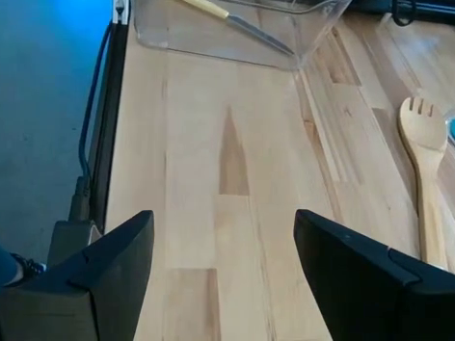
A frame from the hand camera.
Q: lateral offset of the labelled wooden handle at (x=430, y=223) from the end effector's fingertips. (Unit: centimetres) Right by 22.6 cm.
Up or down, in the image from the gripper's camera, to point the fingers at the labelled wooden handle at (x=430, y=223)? Down.
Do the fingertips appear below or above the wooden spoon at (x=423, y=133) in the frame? Below.
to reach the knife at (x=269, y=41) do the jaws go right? Yes.
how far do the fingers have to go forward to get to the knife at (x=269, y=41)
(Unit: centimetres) Around 37.4 cm.
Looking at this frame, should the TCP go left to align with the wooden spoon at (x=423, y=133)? No.
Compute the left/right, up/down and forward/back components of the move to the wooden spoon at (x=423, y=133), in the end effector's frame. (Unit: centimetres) Right by 26.8 cm, down by 4.0 cm, forward by 28.0 cm.
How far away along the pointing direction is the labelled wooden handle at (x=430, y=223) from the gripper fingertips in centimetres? Around 18.1 cm.
